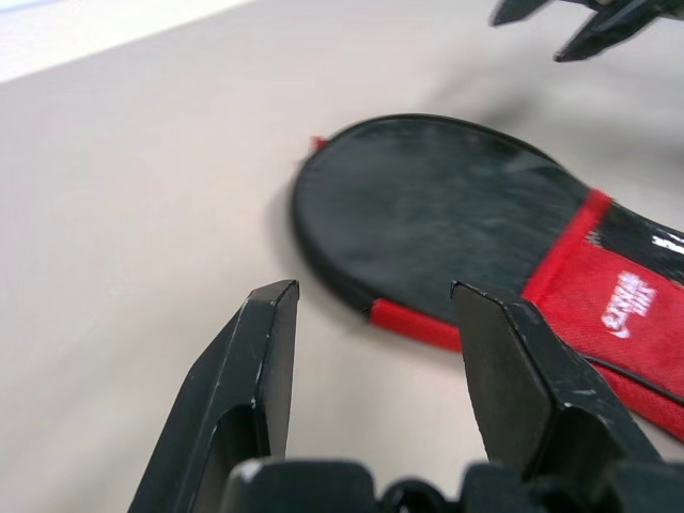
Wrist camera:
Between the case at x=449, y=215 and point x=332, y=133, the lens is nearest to the case at x=449, y=215.
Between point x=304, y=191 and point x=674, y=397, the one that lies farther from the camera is point x=304, y=191.
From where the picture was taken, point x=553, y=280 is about 22 cm away.
